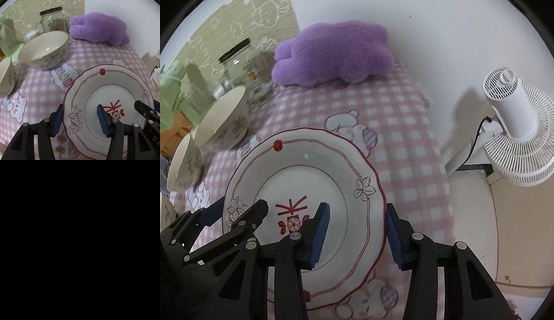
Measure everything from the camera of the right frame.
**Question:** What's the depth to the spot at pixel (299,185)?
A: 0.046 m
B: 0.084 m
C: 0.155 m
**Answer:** C

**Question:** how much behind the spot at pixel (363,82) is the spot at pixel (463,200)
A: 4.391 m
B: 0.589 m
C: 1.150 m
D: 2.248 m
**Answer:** B

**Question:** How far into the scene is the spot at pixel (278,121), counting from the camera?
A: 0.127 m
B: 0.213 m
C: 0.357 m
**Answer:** B

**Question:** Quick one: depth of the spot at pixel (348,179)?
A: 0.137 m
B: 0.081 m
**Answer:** A

